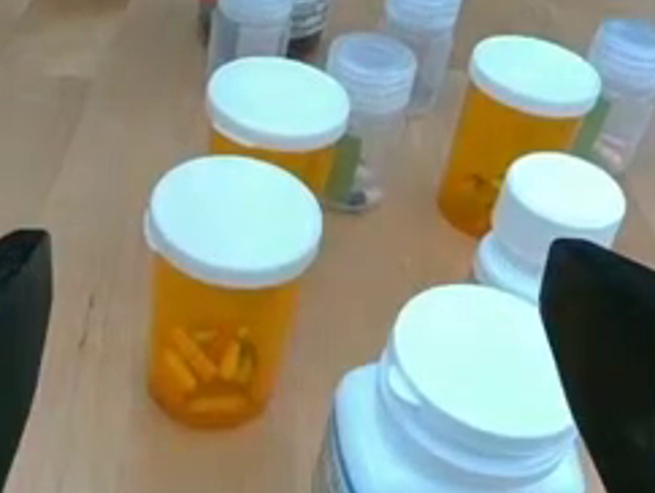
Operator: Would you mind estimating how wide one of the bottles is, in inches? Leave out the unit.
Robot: 1.6
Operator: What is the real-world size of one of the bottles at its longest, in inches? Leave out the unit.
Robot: 3.1
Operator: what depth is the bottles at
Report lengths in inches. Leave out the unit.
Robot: 8.9
